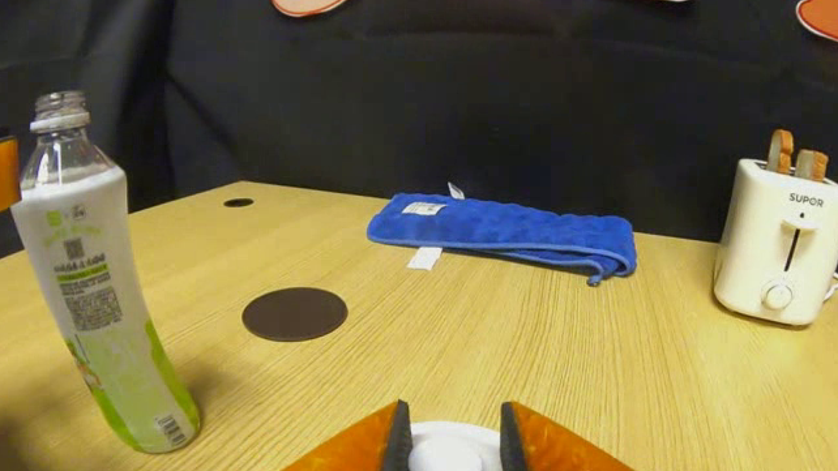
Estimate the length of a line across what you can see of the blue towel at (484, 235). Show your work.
Physical size ≈ 33.2 cm
Endpoints: (371, 222), (634, 254)
Size in the image = √((634 − 371)² + (254 − 222)²) = 265 px
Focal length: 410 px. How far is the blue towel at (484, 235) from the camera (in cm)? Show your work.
Depth = focal length × physical size / size in the image = 410 × 33.2 / 265 = 51.4 cm
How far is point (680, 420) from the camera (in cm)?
20.3
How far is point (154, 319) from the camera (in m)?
0.29
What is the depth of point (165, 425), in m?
0.15
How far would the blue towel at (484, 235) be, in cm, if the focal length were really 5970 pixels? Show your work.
Depth = focal length × physical size / size in the image = 5970 × 33.2 / 265 = 747.9 cm
